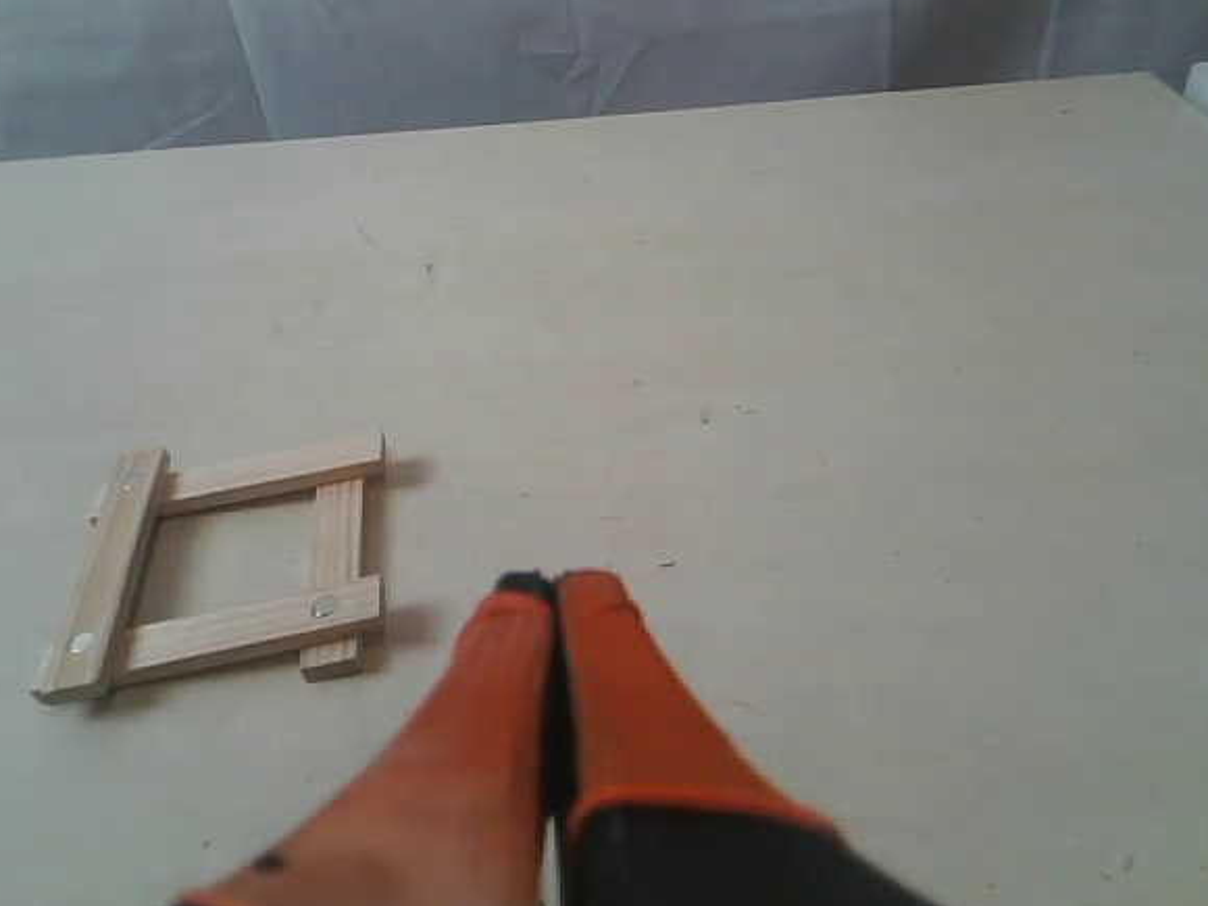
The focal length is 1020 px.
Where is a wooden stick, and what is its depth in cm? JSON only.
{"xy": [78, 671], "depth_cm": 31.9}
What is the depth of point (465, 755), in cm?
7.8
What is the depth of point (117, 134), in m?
0.827
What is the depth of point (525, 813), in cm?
7.1
